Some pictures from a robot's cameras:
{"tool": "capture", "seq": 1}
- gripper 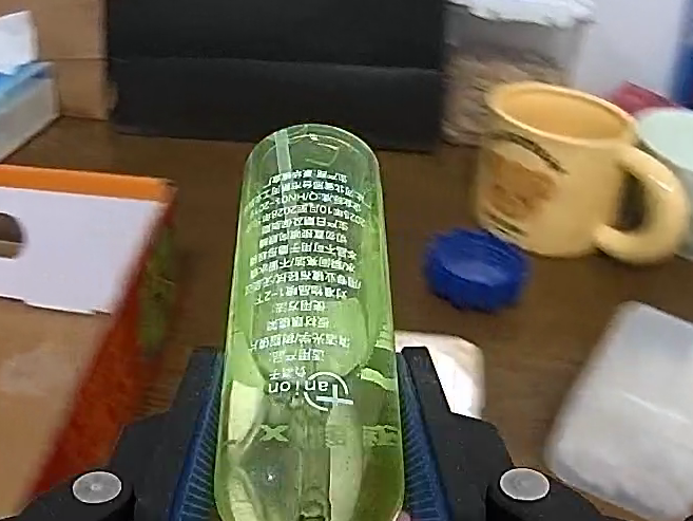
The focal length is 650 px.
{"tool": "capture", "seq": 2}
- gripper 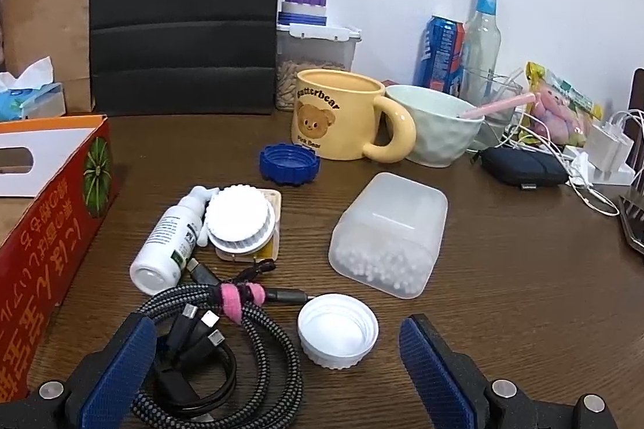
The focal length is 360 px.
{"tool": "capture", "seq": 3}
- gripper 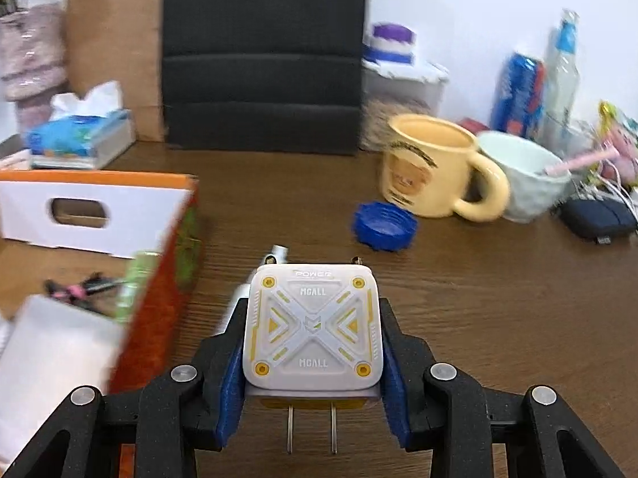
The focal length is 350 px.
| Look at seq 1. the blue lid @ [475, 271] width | 5 cm |
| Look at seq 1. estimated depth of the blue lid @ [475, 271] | 32 cm |
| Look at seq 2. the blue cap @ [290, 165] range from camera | 31 cm |
